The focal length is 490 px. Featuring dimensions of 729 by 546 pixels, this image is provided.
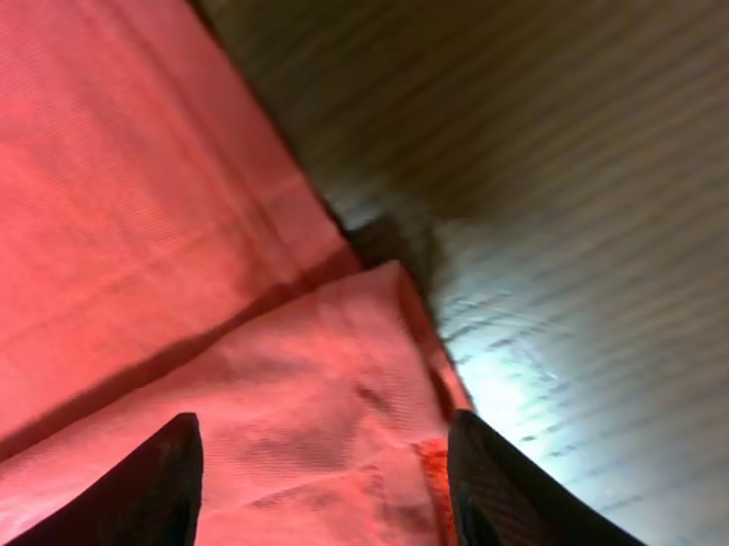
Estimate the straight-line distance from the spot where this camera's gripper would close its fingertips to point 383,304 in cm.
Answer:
3.6

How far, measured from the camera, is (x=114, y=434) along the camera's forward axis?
0.440 feet

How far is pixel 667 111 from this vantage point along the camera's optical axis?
0.097m

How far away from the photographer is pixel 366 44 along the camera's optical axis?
96 millimetres

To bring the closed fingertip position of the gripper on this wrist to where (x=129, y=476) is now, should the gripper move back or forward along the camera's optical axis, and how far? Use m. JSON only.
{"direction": "back", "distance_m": 0.028}

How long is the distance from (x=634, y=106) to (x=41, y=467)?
18.1cm

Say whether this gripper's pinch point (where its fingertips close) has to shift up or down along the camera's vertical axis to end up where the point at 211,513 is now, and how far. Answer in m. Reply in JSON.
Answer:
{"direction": "down", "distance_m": 0.039}

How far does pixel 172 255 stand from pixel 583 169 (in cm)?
9.3

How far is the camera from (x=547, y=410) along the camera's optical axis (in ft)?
0.413

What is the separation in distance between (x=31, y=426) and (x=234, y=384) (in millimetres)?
74

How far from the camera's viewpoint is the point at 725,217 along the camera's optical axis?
104 mm

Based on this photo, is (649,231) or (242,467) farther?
(242,467)

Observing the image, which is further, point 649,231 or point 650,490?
point 650,490

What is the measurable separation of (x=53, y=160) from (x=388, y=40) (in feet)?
0.265

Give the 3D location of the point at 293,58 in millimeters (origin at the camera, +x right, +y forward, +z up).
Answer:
(-14, 98, 43)

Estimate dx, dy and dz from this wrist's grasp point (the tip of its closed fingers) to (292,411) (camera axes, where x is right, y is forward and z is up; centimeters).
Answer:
(-1.1, 3.4, -0.2)

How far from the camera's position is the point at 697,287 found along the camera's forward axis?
0.110 meters

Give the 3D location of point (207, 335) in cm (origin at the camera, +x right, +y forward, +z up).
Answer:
(-4.1, 12.5, -1.6)

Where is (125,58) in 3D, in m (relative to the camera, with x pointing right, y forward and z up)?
(-0.051, 0.099, 0.045)

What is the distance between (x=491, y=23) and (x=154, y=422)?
125 millimetres

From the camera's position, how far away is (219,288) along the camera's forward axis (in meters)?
0.119

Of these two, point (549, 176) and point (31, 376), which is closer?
point (549, 176)

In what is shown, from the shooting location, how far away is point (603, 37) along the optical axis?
9.3 centimetres

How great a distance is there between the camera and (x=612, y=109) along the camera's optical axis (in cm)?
9.8

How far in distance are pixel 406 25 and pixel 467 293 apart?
58mm
